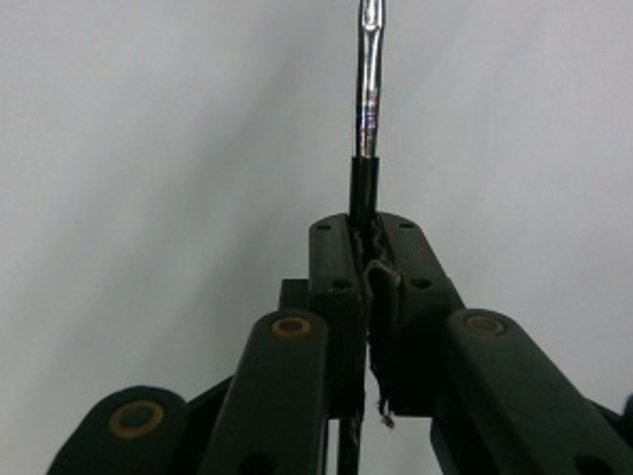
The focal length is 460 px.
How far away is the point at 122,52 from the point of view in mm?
174

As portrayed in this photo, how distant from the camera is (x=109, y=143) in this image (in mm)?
177

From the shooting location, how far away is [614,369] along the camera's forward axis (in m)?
0.157

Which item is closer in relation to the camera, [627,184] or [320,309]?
[320,309]

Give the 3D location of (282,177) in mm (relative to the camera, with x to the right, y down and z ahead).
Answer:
(-12, -22, 168)

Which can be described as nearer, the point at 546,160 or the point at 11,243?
the point at 546,160

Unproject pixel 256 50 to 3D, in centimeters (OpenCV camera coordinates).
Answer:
(-2.2, -6.8, 16.7)

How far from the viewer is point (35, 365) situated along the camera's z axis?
0.618ft

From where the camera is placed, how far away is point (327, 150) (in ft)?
0.543

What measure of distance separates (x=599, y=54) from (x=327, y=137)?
0.094m

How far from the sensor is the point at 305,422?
0.054m

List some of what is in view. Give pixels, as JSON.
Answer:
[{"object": "silver band", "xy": [369, 101]}]

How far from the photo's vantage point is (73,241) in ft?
0.598

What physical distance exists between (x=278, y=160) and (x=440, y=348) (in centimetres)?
10.9

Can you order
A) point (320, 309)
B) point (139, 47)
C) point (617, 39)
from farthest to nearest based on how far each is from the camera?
point (139, 47) → point (617, 39) → point (320, 309)

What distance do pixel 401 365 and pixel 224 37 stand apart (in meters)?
0.138

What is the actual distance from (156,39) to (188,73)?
0.018m

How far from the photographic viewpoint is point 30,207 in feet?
0.604
